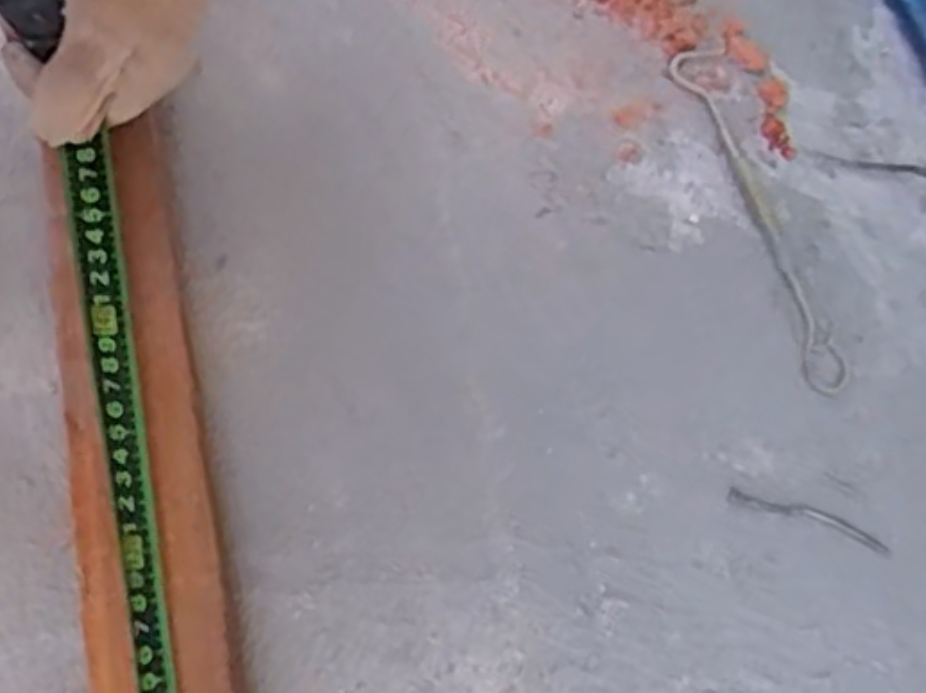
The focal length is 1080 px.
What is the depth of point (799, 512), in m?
0.488
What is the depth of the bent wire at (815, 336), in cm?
55.0
